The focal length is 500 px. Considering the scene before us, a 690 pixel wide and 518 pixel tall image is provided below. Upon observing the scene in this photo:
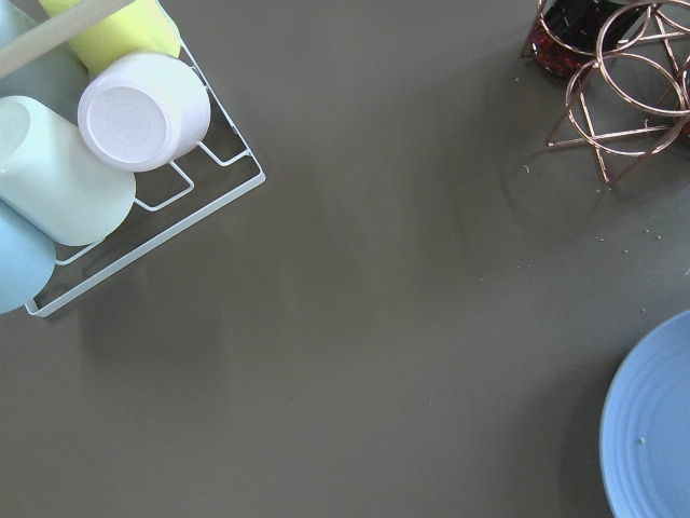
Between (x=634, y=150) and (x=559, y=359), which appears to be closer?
(x=559, y=359)

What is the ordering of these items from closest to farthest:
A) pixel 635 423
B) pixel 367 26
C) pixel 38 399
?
pixel 635 423
pixel 38 399
pixel 367 26

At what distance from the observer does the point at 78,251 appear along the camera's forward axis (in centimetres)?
45.3

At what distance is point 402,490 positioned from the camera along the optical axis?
0.39 metres

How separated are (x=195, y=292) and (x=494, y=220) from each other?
26.6 centimetres

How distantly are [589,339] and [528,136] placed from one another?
0.18 meters

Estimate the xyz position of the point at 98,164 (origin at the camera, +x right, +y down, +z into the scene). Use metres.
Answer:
(-0.146, -0.058, 0.296)

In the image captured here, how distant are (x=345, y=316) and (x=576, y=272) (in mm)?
195

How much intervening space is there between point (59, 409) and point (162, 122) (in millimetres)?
283

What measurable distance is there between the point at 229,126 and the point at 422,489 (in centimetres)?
35.6

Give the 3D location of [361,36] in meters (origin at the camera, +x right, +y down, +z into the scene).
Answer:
(0.016, -0.219, 0.487)

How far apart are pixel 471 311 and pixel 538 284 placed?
60mm

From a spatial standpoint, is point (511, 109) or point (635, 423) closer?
point (635, 423)

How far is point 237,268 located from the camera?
440 millimetres

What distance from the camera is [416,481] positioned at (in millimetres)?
387

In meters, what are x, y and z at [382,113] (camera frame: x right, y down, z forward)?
(0.034, -0.137, 0.465)

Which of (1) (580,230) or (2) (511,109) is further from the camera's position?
(2) (511,109)

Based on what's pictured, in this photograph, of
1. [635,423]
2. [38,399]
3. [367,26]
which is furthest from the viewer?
[367,26]

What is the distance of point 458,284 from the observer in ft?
1.38

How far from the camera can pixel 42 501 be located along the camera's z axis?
1.326ft

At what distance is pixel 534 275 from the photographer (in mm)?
419

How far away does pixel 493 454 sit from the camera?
0.39 meters

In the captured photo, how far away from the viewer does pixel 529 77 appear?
1.519 feet
